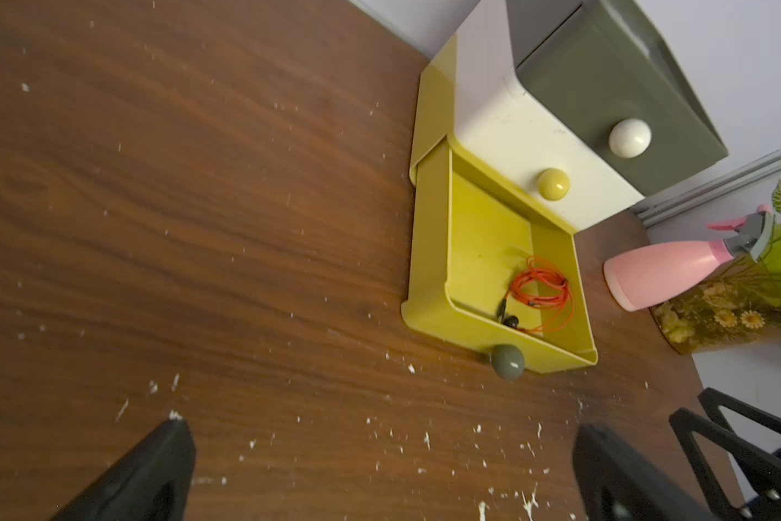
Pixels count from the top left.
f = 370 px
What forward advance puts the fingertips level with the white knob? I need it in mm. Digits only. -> 231
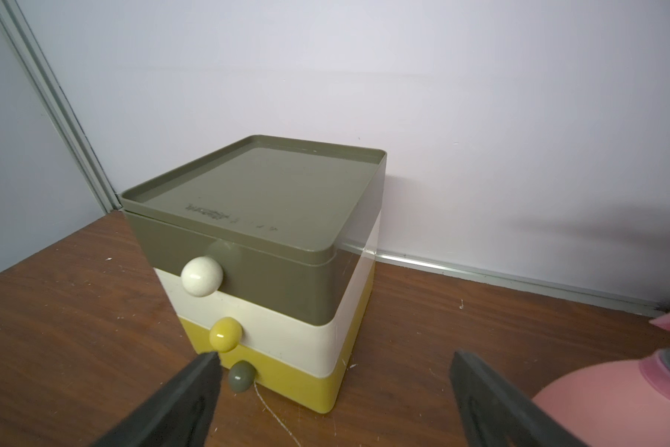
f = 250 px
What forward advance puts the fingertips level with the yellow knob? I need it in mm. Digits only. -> 97
